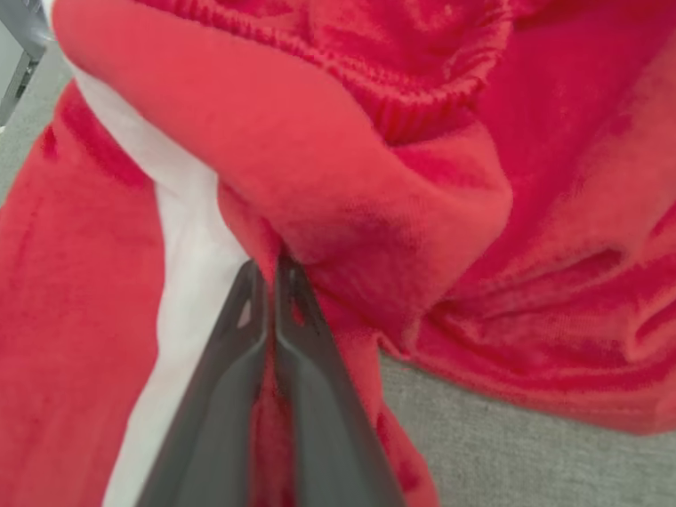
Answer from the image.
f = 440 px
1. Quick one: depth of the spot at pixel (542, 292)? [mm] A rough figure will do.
About 117mm
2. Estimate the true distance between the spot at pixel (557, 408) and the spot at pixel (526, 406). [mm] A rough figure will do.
About 7mm
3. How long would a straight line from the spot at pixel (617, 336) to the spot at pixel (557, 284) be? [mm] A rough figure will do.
About 17mm
